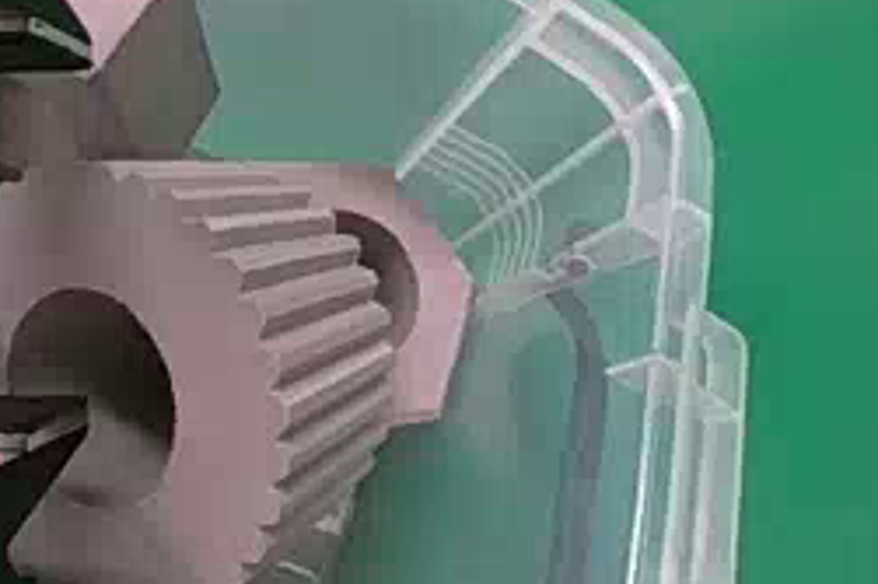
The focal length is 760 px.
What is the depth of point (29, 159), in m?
0.220
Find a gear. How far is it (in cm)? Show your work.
Location: (159, 288)
Edges: (111, 166), (248, 578)
Size in pixels = sqrt((248 - 111)^2 + (578 - 166)^2) = 434 px
Physical size ≈ 8.9 cm
Distance = focal length * physical size / size in pixels = 760 * 8.9 / 434 = 15.6 cm
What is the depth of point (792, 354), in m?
0.398
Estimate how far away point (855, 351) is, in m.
0.420
